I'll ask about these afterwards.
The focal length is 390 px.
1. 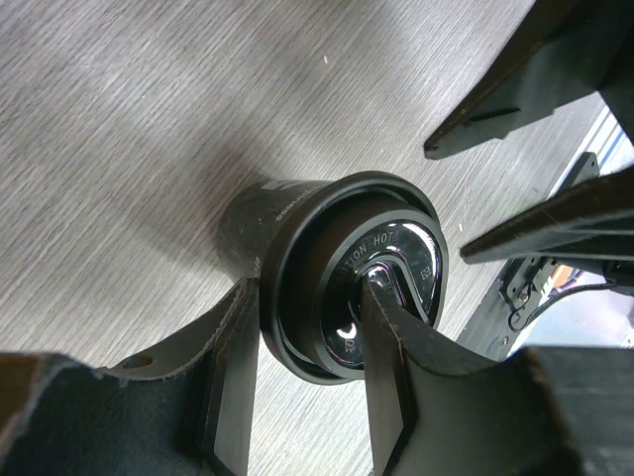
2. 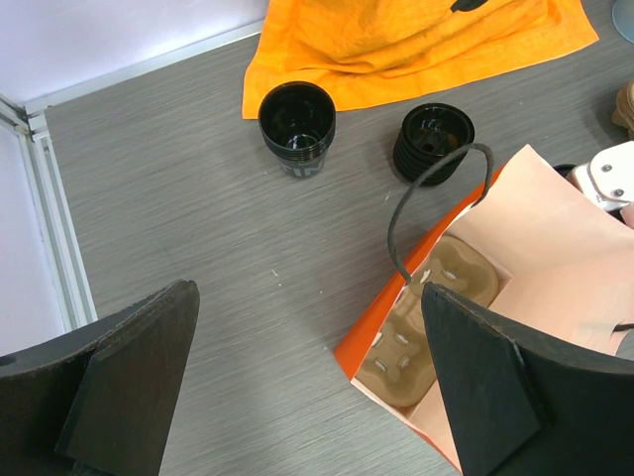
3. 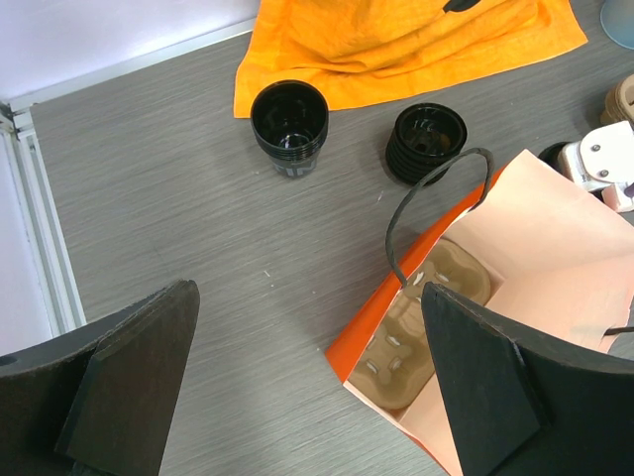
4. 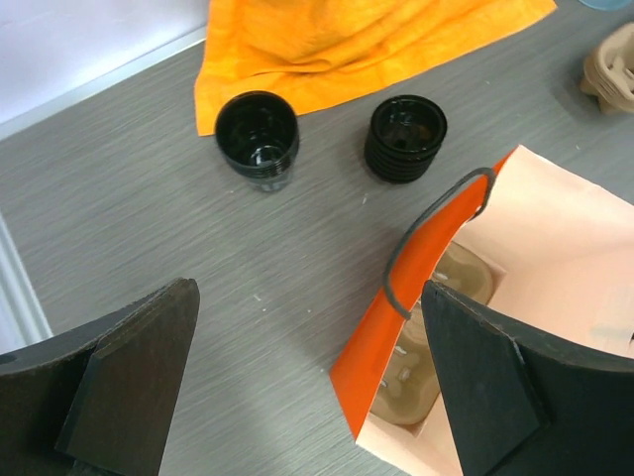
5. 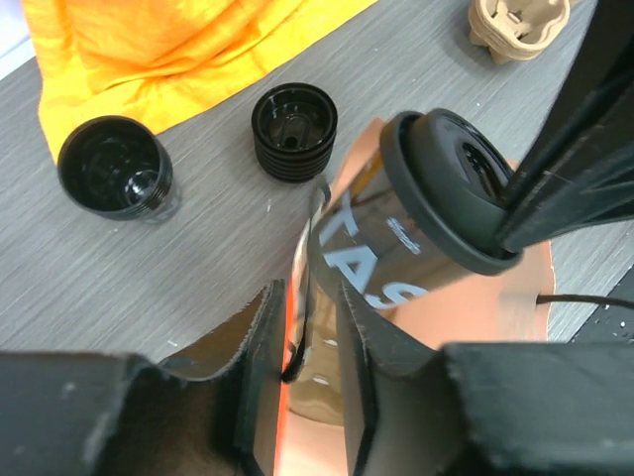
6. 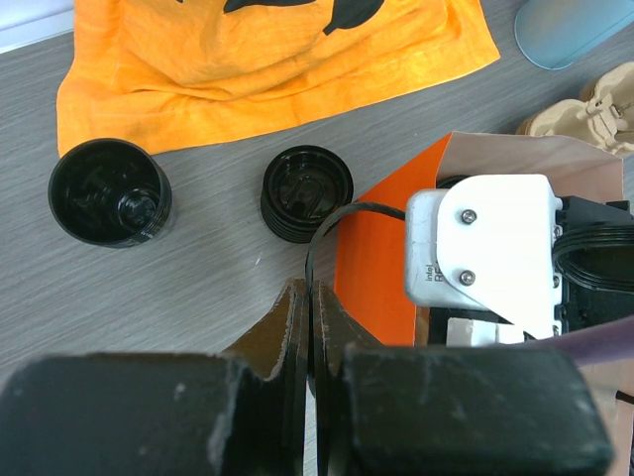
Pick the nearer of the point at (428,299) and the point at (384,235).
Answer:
The point at (428,299).
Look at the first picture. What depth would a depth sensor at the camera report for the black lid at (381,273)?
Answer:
0.149 m.
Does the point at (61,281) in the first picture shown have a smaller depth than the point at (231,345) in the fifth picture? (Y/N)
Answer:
N.
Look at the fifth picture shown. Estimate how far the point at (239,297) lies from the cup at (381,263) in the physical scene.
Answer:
0.288 m.
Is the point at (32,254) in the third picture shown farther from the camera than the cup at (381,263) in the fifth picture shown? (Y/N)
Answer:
Y.
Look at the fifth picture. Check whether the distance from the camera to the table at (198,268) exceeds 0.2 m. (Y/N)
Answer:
Y.
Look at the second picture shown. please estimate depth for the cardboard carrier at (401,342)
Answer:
0.489 m.
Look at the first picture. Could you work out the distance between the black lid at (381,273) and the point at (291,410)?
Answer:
0.182 m.
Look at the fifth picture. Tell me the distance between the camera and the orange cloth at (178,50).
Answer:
0.415 m.
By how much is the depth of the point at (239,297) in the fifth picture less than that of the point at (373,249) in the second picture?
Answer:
0.085 m.
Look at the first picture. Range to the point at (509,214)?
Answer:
0.387 m.
